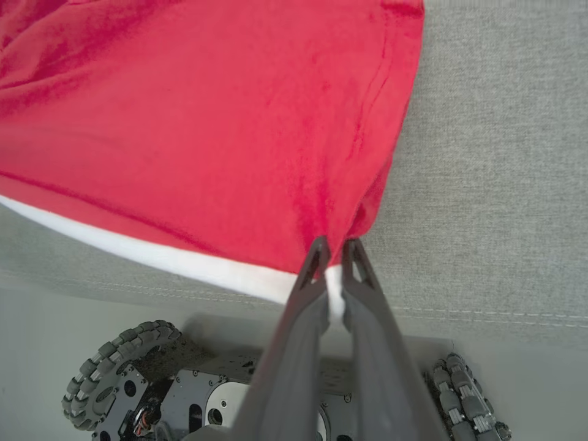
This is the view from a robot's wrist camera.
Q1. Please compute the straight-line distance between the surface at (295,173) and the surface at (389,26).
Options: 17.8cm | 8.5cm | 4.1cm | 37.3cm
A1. 8.5cm

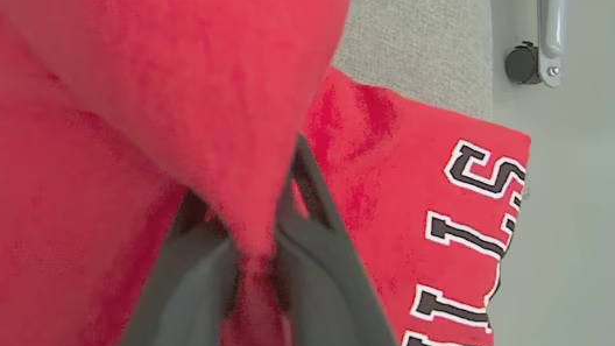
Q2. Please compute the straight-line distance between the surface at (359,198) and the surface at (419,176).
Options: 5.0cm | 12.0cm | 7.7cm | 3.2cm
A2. 3.2cm

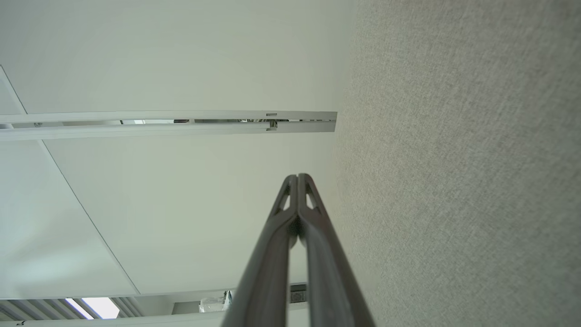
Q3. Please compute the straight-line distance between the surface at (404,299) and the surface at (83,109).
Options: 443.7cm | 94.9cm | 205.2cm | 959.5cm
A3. 94.9cm

